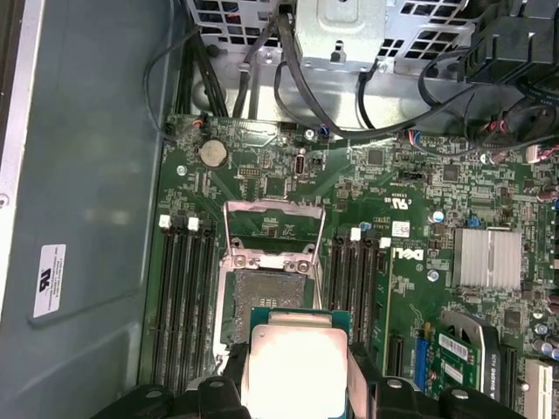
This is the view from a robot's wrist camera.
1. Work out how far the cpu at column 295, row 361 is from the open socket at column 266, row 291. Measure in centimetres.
approximately 10.7 centimetres
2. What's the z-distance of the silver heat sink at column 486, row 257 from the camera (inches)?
approximately 9.7 inches
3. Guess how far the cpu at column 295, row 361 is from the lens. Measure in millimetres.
approximately 147 millimetres
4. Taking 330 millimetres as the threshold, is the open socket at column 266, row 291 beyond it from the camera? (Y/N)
N
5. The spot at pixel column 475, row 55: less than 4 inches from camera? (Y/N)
N
